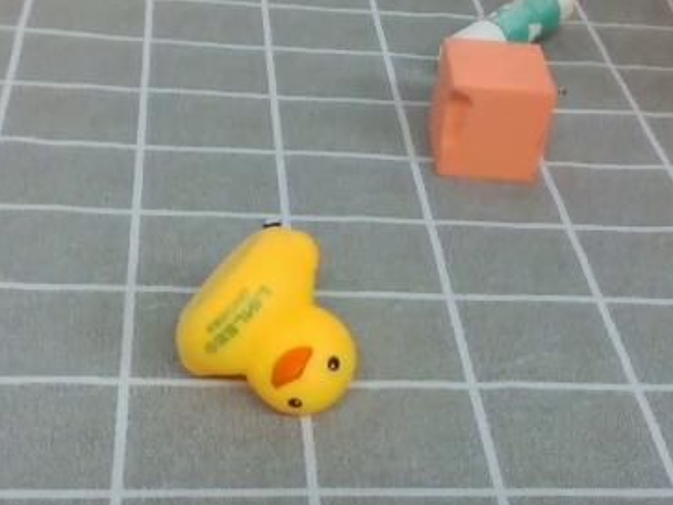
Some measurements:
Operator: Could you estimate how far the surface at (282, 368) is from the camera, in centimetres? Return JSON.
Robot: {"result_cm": 29.5}
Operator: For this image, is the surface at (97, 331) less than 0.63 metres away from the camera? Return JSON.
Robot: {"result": true}
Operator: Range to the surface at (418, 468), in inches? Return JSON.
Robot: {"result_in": 11.7}
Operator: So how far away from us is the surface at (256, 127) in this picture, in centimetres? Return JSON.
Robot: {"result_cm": 43.2}
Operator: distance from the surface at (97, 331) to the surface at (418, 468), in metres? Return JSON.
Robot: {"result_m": 0.103}
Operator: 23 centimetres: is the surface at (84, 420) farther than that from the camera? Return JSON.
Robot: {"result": true}
